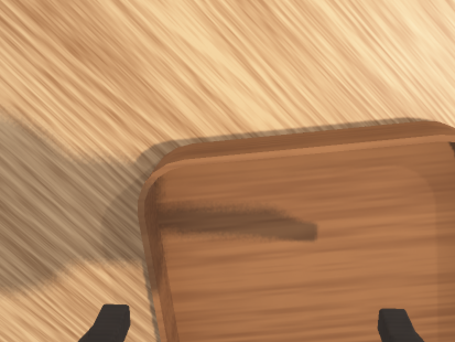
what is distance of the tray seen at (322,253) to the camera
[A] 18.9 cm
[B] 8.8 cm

A

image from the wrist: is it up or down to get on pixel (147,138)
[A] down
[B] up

B

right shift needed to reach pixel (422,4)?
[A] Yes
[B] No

A

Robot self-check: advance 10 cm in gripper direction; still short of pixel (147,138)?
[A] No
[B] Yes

A

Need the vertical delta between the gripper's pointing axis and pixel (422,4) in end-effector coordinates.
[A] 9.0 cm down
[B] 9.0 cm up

B

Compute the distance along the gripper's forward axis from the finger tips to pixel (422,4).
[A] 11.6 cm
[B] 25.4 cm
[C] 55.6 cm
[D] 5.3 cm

D

